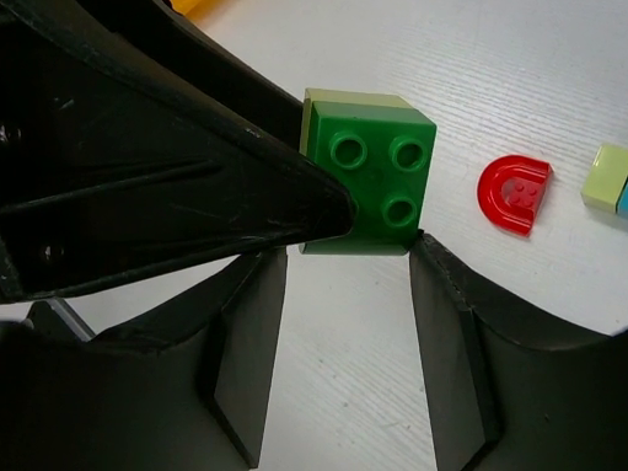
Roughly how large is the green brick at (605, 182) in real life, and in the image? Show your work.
True span ≈ 3.7 cm
Opposite edges: (596, 207), (620, 146)
Apparent span = sqrt((620 - 596)^2 + (207 - 146)^2) = 66 px
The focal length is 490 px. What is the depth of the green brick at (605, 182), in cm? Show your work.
Distance = focal length * true span / apparent span = 490 * 3.7 / 66 = 27.5 cm
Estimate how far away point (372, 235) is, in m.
0.132
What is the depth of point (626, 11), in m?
0.313
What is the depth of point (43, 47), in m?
0.102
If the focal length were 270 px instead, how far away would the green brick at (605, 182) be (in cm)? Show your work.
Distance = focal length * true span / apparent span = 270 * 3.7 / 66 = 15.1 cm
